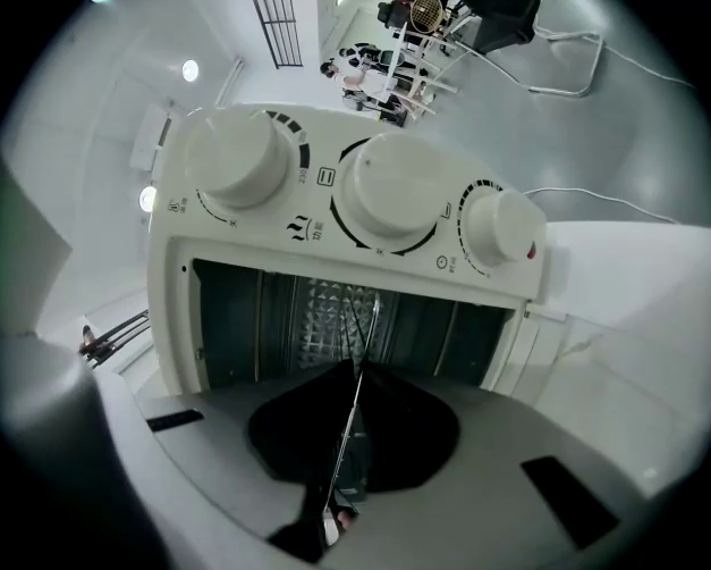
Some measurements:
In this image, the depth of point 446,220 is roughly 2.9 inches.
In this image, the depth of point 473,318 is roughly 5.5 inches.
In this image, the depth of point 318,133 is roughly 2.2 inches.
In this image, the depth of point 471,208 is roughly 2.9 inches.
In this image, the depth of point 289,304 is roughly 13.0 inches.
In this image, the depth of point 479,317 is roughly 5.3 inches.
